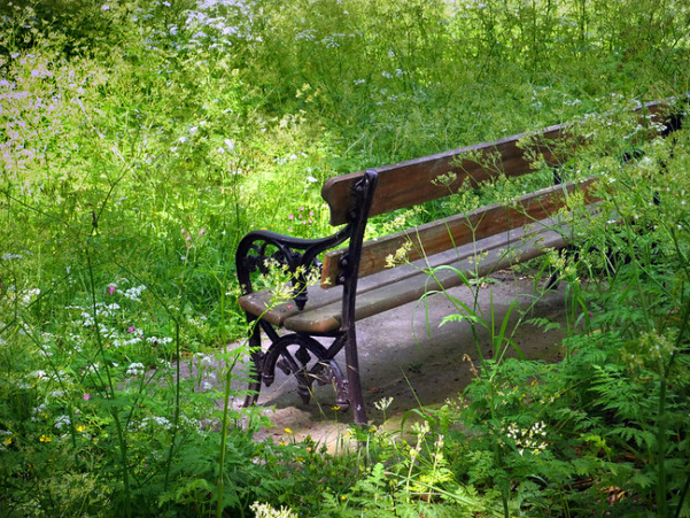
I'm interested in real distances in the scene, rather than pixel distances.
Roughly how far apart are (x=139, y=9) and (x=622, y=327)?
20.8ft

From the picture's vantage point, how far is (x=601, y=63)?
6.54m

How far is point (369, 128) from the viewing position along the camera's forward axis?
21.1 ft

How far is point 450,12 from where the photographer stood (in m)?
9.18

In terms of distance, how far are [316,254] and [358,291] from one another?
0.36 metres

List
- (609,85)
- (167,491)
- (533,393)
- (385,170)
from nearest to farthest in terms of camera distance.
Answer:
(167,491)
(533,393)
(385,170)
(609,85)

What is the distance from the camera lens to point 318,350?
3474mm

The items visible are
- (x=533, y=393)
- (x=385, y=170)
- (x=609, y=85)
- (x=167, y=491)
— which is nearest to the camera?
(x=167, y=491)

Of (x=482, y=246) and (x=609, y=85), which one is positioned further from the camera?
(x=609, y=85)

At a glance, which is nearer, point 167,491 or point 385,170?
point 167,491

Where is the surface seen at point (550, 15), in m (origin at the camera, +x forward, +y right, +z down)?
(7.88, 2.27, -2.68)

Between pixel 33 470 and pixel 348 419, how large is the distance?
1.61m

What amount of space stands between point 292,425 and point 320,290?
69cm

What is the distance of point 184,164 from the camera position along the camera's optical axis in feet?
18.5

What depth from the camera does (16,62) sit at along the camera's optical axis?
615 centimetres

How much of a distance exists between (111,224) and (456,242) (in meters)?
2.32

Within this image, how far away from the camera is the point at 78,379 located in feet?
9.75

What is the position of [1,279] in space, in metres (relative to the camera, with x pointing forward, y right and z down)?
(2.75, -1.29, 0.08)

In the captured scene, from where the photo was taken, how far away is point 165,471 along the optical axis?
218 cm

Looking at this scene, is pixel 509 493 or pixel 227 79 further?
pixel 227 79

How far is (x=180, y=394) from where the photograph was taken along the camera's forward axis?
8.29 feet

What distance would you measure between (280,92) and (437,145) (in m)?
2.28

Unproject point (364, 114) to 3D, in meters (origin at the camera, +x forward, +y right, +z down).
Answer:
(6.97, 0.19, -1.40)
